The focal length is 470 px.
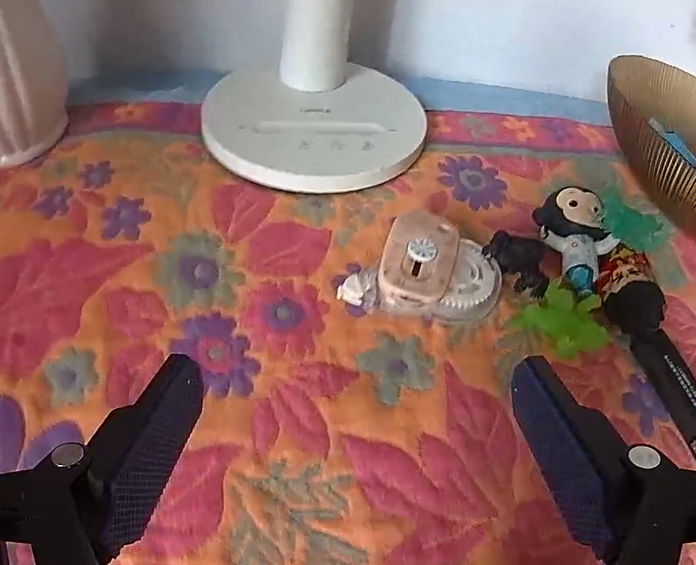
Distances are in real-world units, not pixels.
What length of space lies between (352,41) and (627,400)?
1.168ft

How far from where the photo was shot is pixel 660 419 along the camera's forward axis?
0.631ft

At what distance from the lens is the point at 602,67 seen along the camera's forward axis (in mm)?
407

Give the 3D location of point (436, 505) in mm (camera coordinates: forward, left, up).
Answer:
(163, -34, -87)

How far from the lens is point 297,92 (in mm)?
314

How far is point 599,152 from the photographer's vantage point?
0.340 metres

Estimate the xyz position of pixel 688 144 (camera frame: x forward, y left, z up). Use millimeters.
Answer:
(375, -357, 135)

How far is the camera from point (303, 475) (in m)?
0.167

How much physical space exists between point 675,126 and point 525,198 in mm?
256

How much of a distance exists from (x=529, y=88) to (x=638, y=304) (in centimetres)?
30.7

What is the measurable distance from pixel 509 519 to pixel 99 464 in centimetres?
15.4

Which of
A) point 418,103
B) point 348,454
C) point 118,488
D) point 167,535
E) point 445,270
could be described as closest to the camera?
point 118,488

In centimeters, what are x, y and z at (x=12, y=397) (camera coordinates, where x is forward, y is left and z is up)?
(16.1, 14.6, -5.4)

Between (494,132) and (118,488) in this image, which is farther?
(494,132)

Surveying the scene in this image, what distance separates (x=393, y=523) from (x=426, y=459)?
0.099 ft

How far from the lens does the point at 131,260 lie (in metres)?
0.219

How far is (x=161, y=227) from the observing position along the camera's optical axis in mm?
236

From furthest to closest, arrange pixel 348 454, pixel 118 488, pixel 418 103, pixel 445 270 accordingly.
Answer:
pixel 418 103 → pixel 445 270 → pixel 348 454 → pixel 118 488

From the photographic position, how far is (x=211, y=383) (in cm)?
18.6

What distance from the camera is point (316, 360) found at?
20.0 centimetres

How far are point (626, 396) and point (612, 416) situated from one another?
16 mm

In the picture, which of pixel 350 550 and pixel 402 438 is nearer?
pixel 350 550

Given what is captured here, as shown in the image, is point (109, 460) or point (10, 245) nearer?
point (109, 460)
